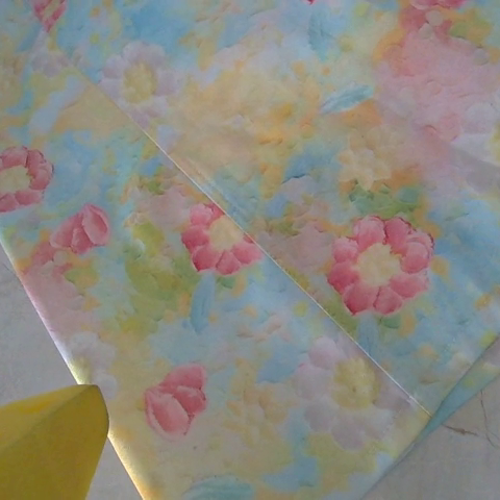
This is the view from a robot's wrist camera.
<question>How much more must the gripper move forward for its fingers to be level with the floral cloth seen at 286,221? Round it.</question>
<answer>12 cm</answer>
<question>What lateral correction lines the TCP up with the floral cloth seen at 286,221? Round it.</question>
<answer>1 cm left</answer>
